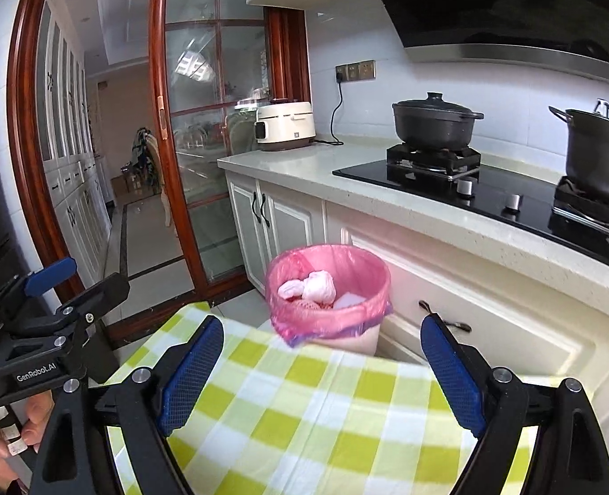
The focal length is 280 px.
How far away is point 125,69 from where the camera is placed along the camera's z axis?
3.412 meters

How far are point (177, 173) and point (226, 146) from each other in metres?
0.319

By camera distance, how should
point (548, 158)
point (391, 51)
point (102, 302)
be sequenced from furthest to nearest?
point (391, 51) > point (548, 158) > point (102, 302)

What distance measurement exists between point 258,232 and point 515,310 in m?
0.985

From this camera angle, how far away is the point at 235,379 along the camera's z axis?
40.8cm

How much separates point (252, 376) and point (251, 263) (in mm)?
1008

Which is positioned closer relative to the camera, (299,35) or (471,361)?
(471,361)

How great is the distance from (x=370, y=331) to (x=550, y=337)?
0.341 meters

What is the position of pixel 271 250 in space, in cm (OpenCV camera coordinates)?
(-13.4, 1.4, 111.7)

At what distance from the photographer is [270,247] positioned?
111.5 cm

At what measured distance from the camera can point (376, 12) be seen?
0.848 m

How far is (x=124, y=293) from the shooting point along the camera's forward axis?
0.142m

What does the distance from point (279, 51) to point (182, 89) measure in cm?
58.8

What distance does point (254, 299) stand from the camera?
1.569 m

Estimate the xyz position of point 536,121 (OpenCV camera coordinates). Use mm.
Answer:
(721, -402, 566)

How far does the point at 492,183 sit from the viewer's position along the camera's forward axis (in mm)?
538

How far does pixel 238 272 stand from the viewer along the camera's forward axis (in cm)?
168.5

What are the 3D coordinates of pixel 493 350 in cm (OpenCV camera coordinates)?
(35.1, 19.6, 40.3)

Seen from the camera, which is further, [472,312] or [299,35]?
[299,35]

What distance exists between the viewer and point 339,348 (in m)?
0.468

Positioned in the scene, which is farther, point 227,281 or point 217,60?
point 227,281

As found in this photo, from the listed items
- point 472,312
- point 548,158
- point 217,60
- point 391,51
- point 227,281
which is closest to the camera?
point 472,312

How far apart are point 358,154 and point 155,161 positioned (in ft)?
6.955
